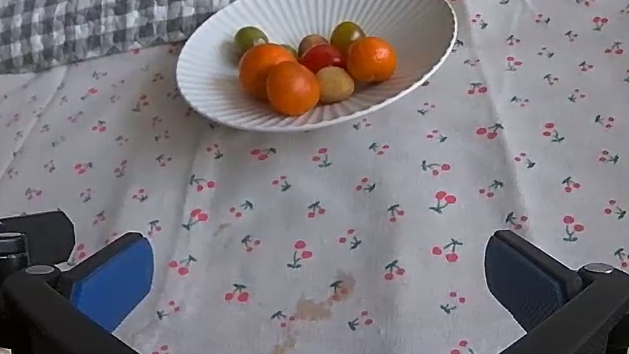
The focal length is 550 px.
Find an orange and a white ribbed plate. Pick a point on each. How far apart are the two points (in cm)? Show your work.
Orange: pixel (292, 88), depth: about 34.8 cm
White ribbed plate: pixel (398, 9), depth: about 44.3 cm
Difference in the image plane: about 10.7 cm
Depth difference = 44.3 - 34.8 = 9.5 cm
Total distance = sqrt(difference in the image plane^2 + depth difference^2) = sqrt(10.7^2 + 9.5^2) = 14.3 cm
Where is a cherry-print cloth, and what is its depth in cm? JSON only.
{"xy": [595, 118], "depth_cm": 33.3}
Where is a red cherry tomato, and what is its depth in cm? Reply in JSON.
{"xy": [325, 55], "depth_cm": 39.7}
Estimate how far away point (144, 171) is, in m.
0.379
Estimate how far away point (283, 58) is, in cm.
38.2
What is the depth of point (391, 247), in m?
0.290
